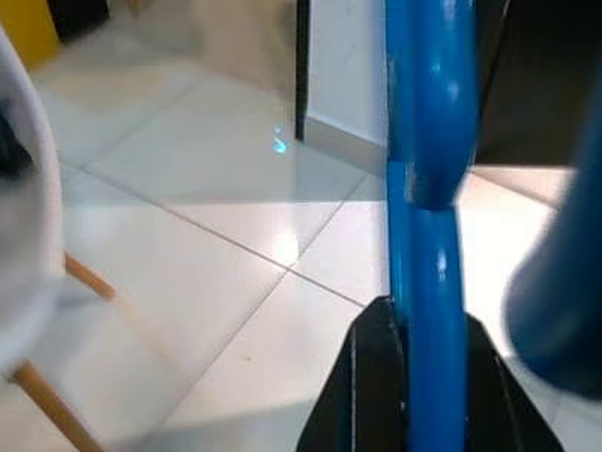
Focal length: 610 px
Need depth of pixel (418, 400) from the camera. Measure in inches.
Approximately 2.6 inches.

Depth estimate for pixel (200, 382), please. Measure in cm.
Estimated at 108.5 centimeters.

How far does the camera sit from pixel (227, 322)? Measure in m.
Approximately 1.166 meters.

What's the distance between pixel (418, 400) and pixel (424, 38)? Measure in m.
~0.040 meters

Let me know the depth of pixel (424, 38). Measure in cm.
It's 6.4 centimeters away.

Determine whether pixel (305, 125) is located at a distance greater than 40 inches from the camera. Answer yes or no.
Yes.

